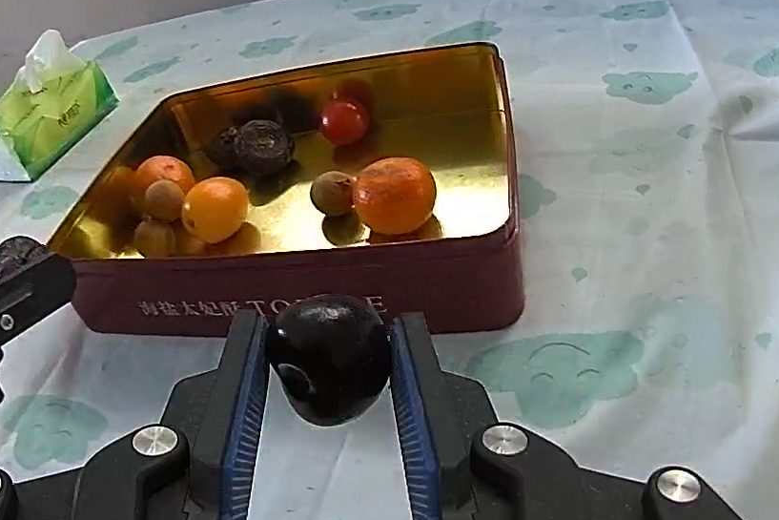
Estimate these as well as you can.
Query: Pulled directly away from the camera, would the red tomato at (344, 122) lead the way ahead of the smooth dark fruit at (329, 346)?
Result: yes
Query: With y pointing up, when moving the mouse from the smooth dark fruit at (329, 346) to the red tomato at (344, 122), is the vertical offset positive or negative?
Result: positive
